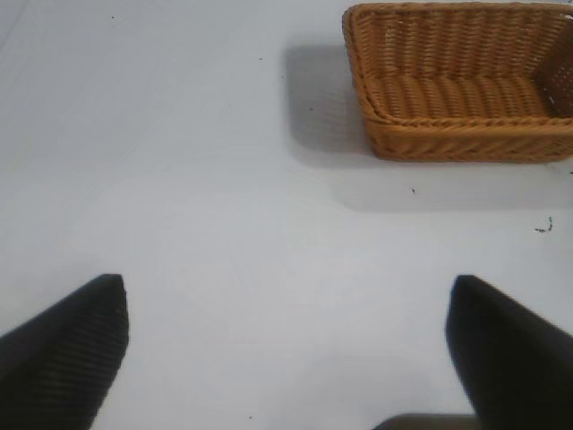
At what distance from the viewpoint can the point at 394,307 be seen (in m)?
0.352

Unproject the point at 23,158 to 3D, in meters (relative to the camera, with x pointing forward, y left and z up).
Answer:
(0.410, 0.236, 0.040)

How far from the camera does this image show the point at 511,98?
0.493 metres

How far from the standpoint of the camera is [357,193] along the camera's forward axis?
414 millimetres

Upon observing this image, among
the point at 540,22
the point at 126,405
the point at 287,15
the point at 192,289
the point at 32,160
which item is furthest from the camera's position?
the point at 287,15

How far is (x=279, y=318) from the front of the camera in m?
0.341

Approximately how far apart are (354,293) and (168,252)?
0.490 ft

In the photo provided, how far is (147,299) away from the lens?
0.342 metres

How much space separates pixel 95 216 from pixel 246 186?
127 mm

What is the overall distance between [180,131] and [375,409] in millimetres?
293

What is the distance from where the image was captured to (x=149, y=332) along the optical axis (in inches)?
12.93

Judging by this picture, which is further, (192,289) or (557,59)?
(557,59)

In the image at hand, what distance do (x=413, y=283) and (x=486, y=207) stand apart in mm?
109

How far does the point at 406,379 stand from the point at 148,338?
7.18 inches

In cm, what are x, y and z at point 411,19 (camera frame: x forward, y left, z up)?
(46.6, -11.9, 18.4)

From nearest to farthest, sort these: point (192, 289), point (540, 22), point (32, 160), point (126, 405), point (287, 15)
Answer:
point (126, 405), point (192, 289), point (32, 160), point (540, 22), point (287, 15)

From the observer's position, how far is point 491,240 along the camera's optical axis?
0.394 metres

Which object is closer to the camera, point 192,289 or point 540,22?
point 192,289

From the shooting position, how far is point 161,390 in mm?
306

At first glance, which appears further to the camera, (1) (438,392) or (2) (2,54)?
(2) (2,54)

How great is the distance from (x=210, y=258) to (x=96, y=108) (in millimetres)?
203

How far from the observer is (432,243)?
389mm

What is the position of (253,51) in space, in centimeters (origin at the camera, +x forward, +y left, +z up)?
(52.0, 4.3, 17.0)
